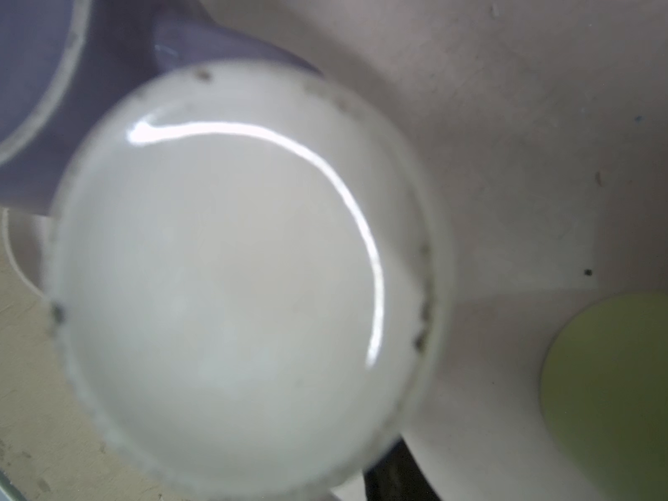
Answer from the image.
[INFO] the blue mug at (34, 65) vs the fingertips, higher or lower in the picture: higher
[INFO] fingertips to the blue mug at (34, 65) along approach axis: 5 mm
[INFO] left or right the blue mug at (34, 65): left
